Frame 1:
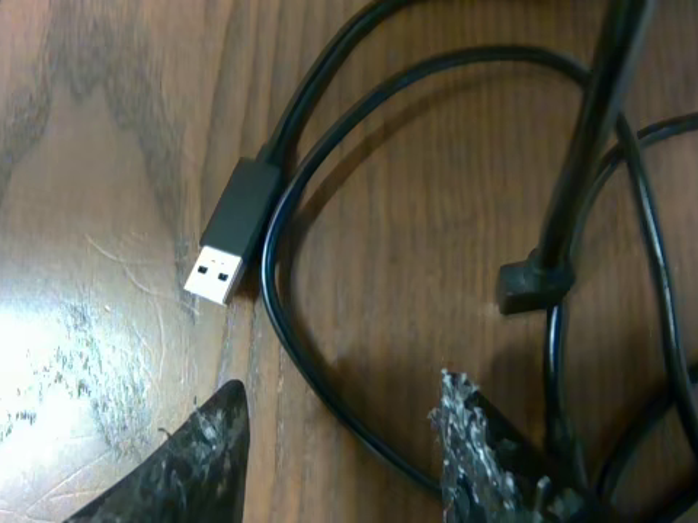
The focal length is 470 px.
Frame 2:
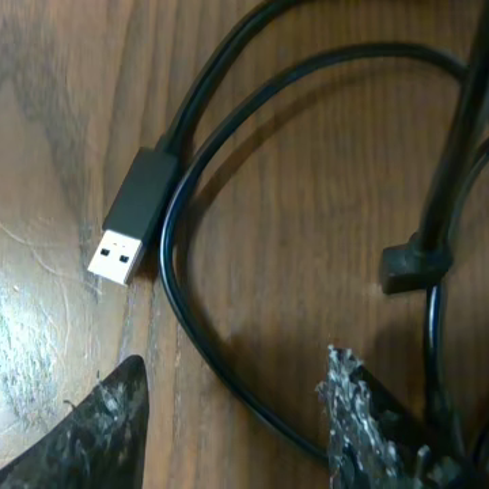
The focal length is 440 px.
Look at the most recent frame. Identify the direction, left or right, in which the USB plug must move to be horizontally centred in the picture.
Right
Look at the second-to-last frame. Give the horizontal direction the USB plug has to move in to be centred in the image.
Right
